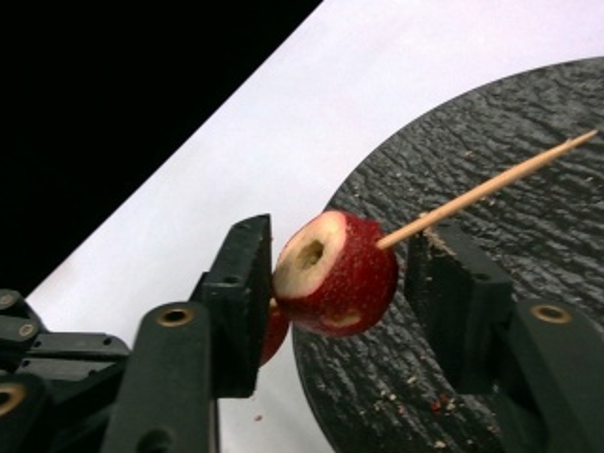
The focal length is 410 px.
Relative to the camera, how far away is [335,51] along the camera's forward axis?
0.414 meters

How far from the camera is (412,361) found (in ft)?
0.524

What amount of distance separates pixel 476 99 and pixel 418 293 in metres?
0.161

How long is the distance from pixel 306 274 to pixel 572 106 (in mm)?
166

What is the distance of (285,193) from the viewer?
306mm

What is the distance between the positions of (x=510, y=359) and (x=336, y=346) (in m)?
0.116

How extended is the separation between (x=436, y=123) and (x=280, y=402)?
166 millimetres

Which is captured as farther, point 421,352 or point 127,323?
point 127,323

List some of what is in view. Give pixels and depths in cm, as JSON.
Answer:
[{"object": "plate", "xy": [574, 246], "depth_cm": 15.3}]

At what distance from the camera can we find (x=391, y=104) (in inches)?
11.81

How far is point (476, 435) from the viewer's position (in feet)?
0.429

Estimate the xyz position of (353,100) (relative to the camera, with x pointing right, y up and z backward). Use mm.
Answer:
(43, 103, -336)

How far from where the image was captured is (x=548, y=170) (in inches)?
6.97

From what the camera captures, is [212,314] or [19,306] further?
[19,306]

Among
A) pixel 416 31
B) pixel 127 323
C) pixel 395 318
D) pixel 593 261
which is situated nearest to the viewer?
pixel 593 261

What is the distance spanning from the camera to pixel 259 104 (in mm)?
436

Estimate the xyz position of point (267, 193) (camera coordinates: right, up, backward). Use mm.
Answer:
(-27, 26, -321)

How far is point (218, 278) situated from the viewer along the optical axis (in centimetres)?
7.4
